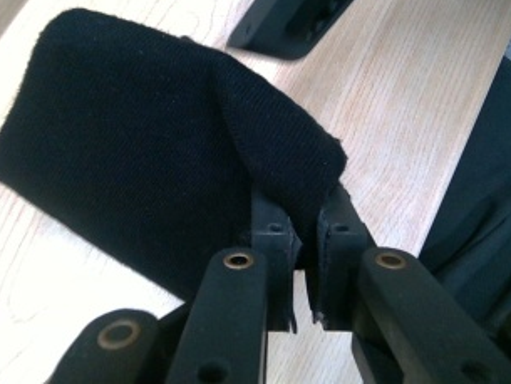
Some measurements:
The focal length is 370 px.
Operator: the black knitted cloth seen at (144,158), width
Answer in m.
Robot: Around 0.085 m.
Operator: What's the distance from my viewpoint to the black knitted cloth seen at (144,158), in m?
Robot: Around 0.098 m.
